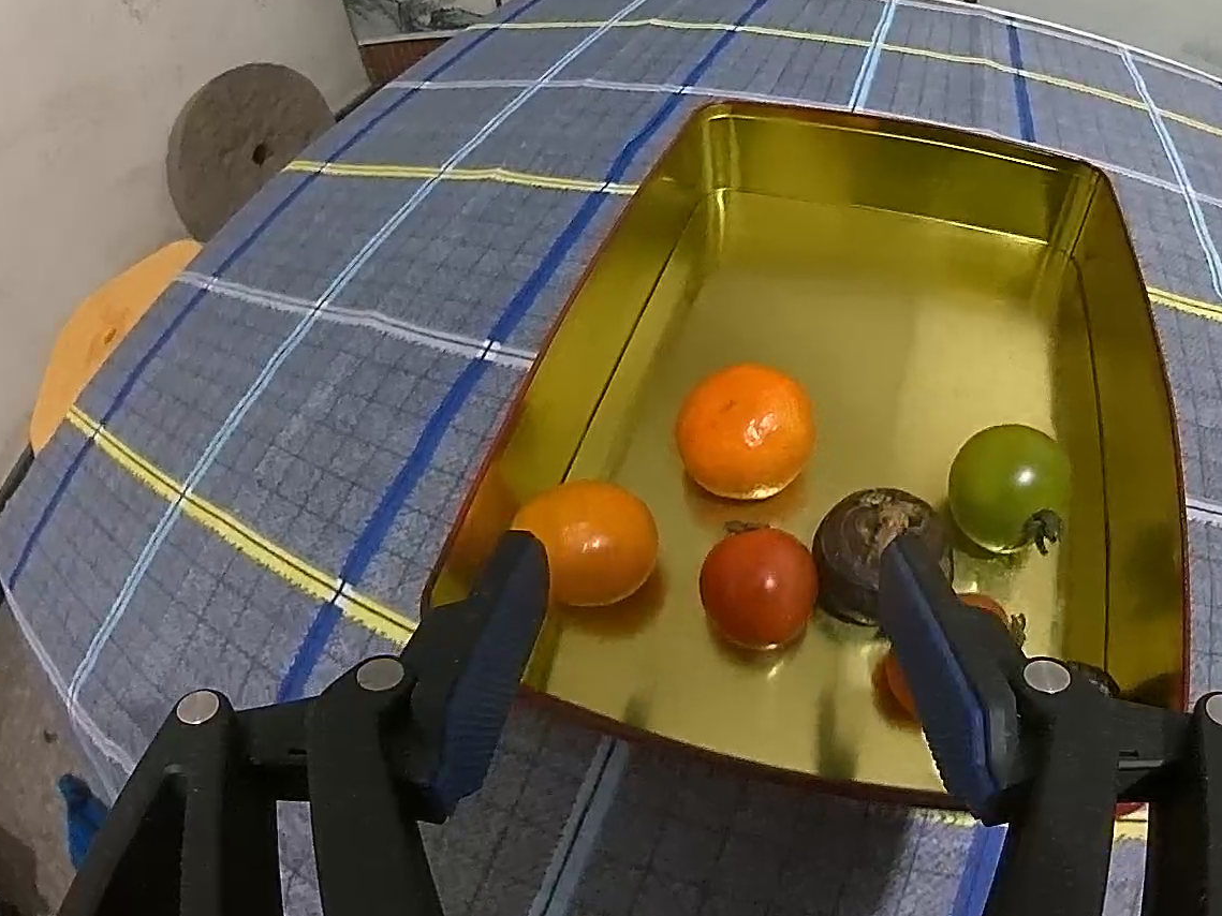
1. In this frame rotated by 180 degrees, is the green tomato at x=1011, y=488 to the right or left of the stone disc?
left
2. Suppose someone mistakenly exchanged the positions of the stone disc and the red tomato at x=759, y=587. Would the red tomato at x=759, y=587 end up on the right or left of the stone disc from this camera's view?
left
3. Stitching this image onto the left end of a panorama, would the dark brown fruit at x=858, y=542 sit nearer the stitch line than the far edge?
yes
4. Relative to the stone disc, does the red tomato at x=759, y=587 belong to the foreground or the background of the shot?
the foreground
